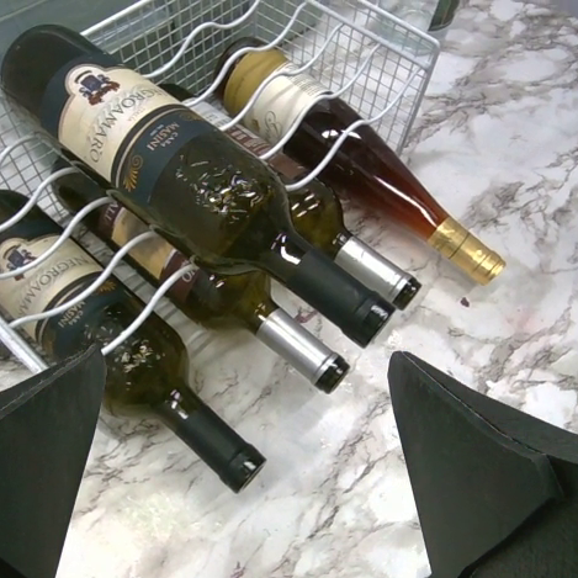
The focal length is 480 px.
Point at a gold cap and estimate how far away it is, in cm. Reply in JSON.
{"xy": [451, 239], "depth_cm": 41.2}
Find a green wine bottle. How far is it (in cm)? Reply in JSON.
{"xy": [218, 203], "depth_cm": 26.5}
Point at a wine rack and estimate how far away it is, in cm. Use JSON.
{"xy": [166, 40], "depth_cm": 41.6}
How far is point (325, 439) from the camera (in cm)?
37.2
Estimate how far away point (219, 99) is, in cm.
47.6
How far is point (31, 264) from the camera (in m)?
0.324
